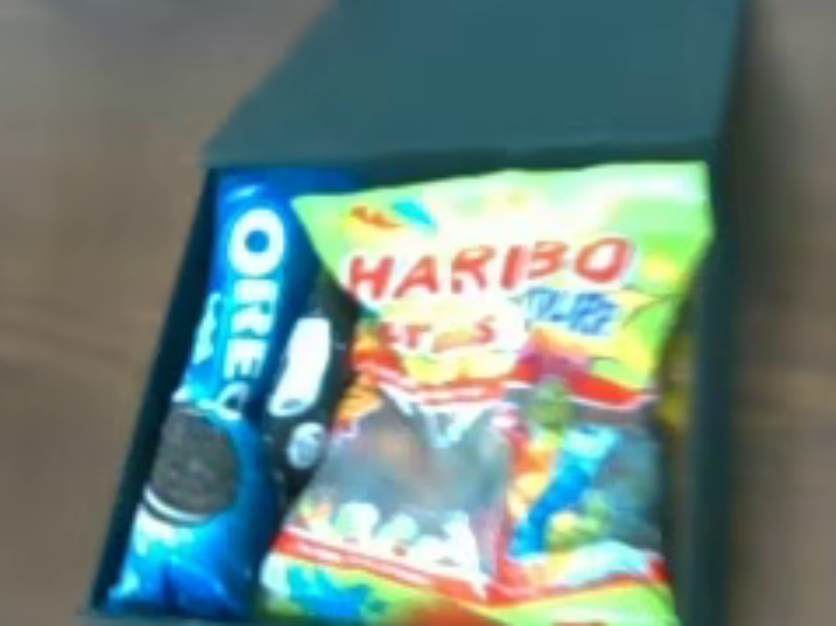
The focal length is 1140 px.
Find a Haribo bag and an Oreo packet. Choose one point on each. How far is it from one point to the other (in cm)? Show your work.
Haribo bag: pixel (470, 529), depth ≈ 34.1 cm
Oreo packet: pixel (208, 519), depth ≈ 36.6 cm
Gap across the image ≈ 8.4 cm
Depth gap = 36.6 − 34.1 = 2.5 cm
Straight-line distance = √(gap across the image² + depth gap²) = √(8.4² + 2.5²) = 8.8 cm
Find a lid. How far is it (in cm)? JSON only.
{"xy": [526, 40], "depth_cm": 46.8}
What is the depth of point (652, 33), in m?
0.45
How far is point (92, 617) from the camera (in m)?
0.37
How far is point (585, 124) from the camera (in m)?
0.39
